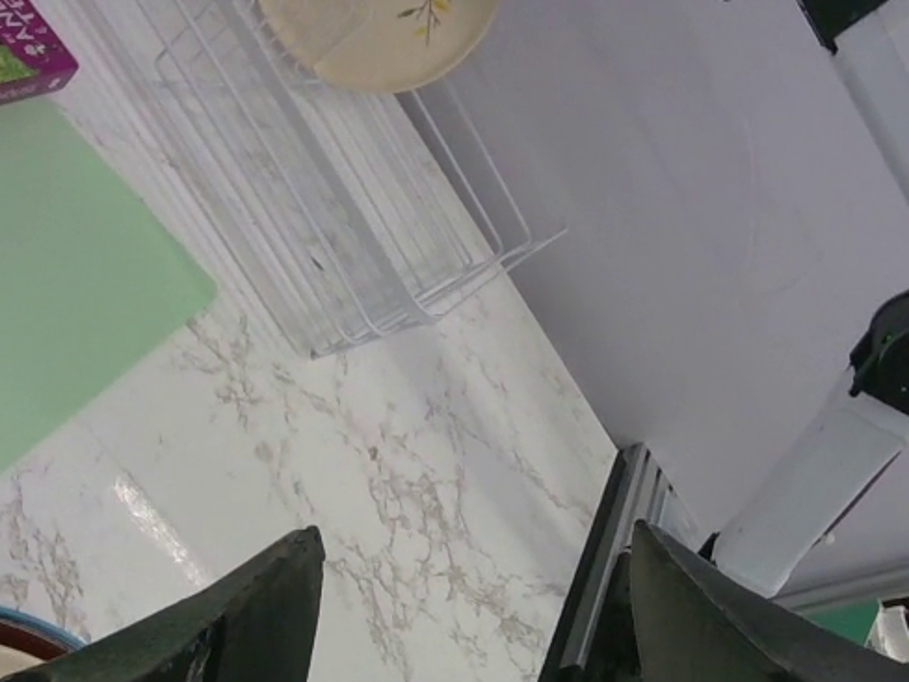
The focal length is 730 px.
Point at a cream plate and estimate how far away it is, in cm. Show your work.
Pixel: (372, 43)
Edges: (283, 44), (474, 44)
Size in pixels = 474 - 283 = 191 px
Actual size ~ 15.8 cm
Depth = focal length * actual size / size in pixels = 730 * 15.8 / 191 = 60.4 cm
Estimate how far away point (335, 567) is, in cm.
45.8
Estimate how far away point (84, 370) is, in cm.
37.0
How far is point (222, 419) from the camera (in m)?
0.429
